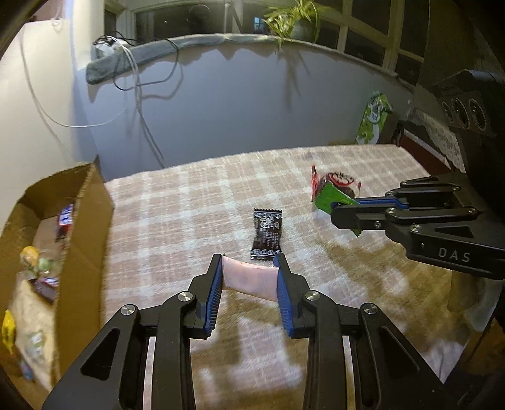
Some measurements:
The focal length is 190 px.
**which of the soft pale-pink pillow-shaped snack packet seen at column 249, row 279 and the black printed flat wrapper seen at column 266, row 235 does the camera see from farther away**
black printed flat wrapper

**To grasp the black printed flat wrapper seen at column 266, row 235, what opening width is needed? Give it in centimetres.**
2.3

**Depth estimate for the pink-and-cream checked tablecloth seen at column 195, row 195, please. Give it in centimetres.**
21.2

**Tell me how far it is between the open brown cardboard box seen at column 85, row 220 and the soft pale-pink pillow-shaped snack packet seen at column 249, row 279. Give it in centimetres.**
14.5

